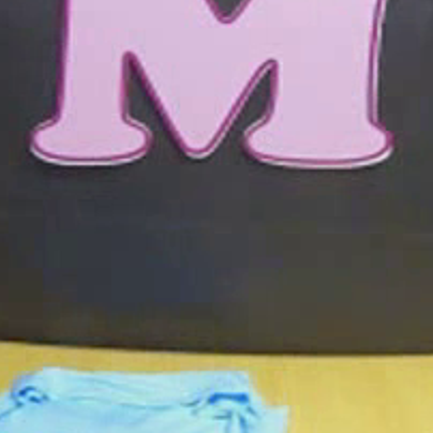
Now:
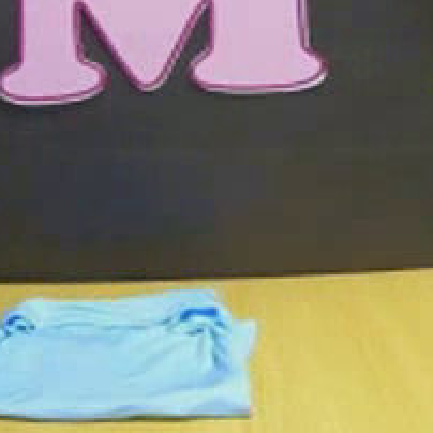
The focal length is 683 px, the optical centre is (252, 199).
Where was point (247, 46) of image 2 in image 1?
[309, 114]
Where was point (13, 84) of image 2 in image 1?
[49, 140]
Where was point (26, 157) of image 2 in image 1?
[56, 218]
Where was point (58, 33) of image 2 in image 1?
[104, 86]
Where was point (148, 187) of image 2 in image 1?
[187, 256]
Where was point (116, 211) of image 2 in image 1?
[150, 278]
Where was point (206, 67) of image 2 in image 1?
[262, 136]
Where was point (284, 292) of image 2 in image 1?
[322, 376]
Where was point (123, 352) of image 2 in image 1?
out of view
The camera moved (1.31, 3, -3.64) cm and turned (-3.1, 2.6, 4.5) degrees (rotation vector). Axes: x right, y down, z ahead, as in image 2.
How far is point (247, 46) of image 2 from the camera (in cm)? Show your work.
Same point in image 1: (309, 114)
Lens distortion: too large to triangulate
Estimated depth ≈ 42.1 cm
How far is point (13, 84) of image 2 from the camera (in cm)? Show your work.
Same point in image 1: (49, 140)
Lens distortion: too large to triangulate
Estimated depth ≈ 41.3 cm
